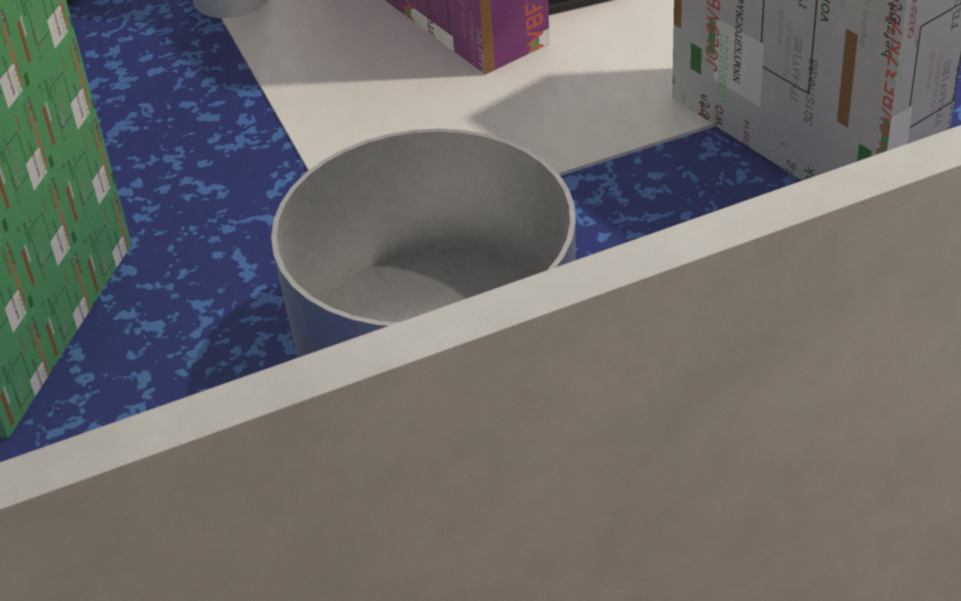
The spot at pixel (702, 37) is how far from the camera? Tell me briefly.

Maybe 1102 millimeters.

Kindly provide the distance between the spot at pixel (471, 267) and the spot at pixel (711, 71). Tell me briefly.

Just about 215 millimeters.

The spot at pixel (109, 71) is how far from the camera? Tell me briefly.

Around 1235 millimeters.

